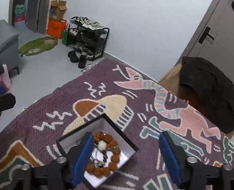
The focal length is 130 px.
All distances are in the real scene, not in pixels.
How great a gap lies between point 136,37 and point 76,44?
3.003 ft

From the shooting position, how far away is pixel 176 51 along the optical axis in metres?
1.44

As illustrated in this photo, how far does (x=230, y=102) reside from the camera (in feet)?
1.54

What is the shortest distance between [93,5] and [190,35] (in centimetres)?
141.8

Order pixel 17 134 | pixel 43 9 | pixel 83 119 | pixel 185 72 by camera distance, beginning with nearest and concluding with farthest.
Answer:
pixel 17 134
pixel 83 119
pixel 185 72
pixel 43 9

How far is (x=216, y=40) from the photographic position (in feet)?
3.56

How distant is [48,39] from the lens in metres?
1.97

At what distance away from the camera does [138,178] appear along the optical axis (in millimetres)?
237

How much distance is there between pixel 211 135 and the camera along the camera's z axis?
14.85 inches

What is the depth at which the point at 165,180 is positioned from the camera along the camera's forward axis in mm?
243

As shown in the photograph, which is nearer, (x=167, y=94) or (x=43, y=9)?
(x=167, y=94)

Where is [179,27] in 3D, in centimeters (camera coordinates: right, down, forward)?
(71.6, -80.9, 126.2)

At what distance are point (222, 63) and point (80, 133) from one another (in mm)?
1705

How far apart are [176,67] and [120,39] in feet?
4.23

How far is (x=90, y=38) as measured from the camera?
1697 mm

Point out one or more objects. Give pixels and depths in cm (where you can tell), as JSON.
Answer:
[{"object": "black jewelry box", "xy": [101, 148], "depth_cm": 24.5}, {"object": "patterned purple table cloth", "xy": [61, 103], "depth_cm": 31.0}, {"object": "chair", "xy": [209, 87], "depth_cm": 52.3}, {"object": "brown bead bracelet", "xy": [112, 164]}]

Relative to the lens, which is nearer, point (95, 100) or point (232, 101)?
point (95, 100)

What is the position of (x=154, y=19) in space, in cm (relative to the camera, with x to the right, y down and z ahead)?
(43.7, -93.0, 136.1)
